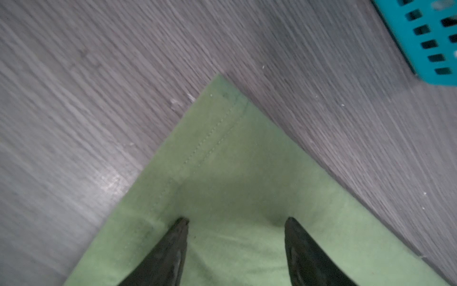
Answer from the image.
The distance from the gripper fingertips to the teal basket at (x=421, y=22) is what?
~6.4 inches
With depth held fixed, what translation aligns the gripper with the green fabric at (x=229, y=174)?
left 0.0 inches, up 0.9 inches
